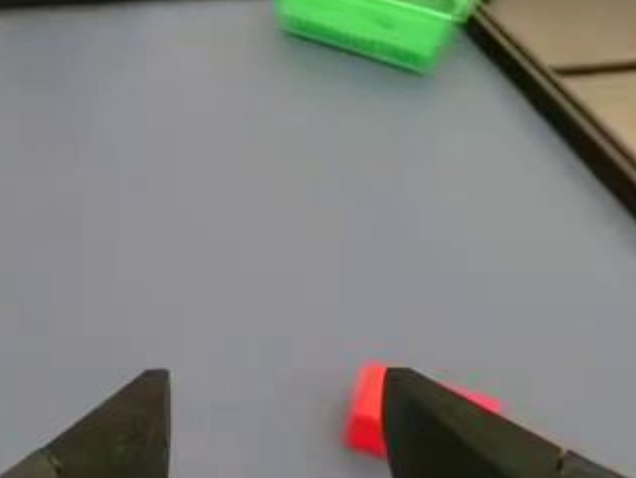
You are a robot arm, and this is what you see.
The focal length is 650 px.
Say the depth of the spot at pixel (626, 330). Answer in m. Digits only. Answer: 0.381
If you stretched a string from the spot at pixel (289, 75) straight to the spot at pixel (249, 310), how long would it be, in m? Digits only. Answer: 0.229
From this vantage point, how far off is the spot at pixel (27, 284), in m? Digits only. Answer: 0.328
